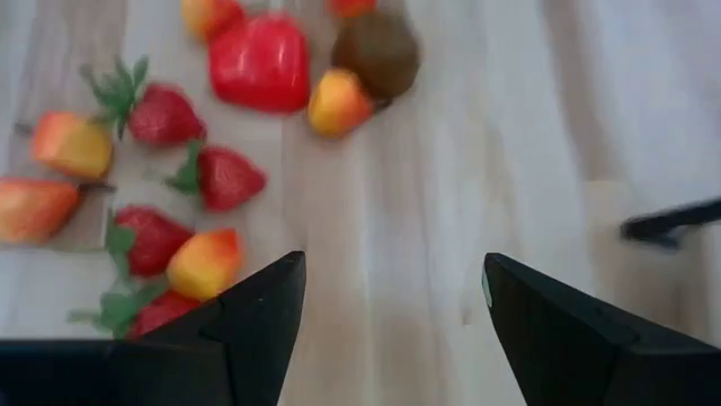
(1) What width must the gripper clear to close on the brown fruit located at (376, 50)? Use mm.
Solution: ~49 millimeters
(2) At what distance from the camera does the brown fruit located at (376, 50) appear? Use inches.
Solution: ~7.6 inches
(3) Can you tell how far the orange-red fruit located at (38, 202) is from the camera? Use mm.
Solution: ~158 millimeters
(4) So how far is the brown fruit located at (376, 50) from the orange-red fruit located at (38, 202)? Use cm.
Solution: ~17.4 centimeters
